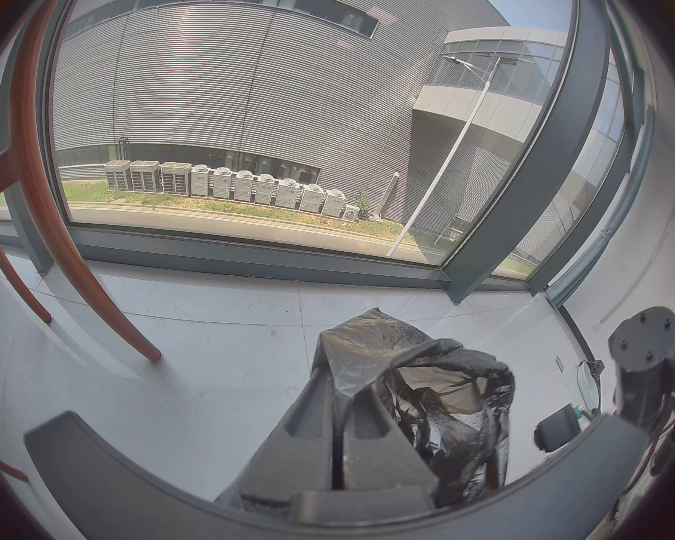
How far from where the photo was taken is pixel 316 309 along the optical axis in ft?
1.653

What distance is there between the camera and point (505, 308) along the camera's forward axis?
94.9 centimetres

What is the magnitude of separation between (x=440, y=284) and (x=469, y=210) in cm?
31.6

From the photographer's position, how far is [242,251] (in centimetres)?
47.4

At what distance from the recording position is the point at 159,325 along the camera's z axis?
308 millimetres

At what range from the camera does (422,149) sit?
434mm

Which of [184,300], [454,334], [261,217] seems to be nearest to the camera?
[184,300]

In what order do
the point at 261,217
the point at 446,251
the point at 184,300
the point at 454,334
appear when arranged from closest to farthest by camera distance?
the point at 184,300, the point at 261,217, the point at 454,334, the point at 446,251

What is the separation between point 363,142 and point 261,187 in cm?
26.2

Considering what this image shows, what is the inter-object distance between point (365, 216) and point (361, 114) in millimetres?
274

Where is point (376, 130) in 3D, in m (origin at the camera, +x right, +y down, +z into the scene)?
(0.091, -0.319, 0.381)

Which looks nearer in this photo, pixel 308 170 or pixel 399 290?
pixel 308 170

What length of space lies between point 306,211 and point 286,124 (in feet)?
0.725

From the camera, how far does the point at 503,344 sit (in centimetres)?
69.4

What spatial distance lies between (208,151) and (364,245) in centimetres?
51.3

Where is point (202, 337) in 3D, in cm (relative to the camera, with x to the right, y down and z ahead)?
(-27.8, 14.1, 34.0)

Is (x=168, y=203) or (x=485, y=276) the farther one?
(x=485, y=276)

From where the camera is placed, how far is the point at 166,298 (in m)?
0.353

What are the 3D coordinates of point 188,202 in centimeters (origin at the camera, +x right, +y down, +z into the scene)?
(-36.9, -16.7, 39.1)

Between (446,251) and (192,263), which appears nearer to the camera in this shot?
(192,263)

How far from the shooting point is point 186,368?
0.932ft

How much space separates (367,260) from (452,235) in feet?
1.243

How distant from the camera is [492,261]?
0.616 metres
